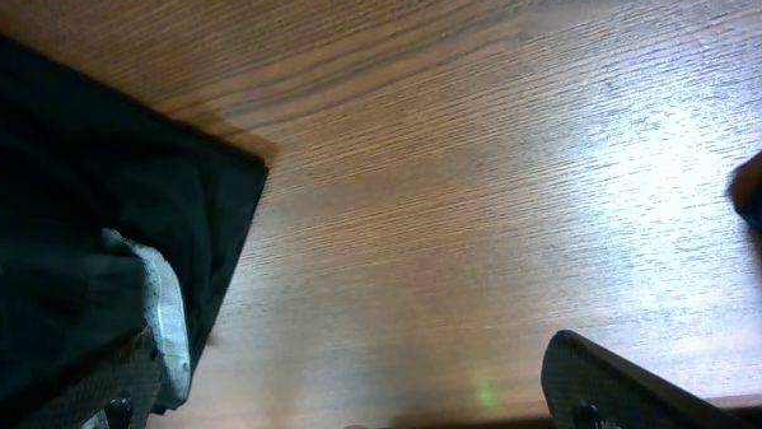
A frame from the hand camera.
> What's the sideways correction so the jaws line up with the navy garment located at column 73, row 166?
6.4 in to the left
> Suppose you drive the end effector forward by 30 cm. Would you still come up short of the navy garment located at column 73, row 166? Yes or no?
no
